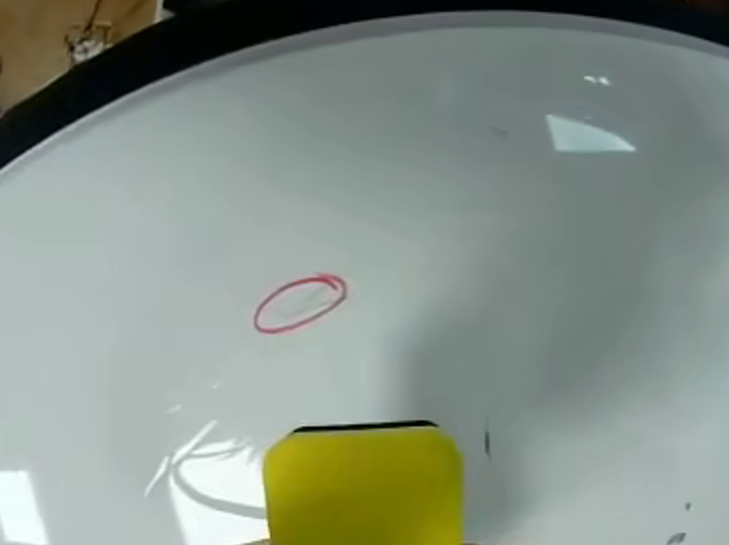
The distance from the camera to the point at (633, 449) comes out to seven inches.
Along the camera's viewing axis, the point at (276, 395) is seven inches out.
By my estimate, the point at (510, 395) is seven inches from the camera.
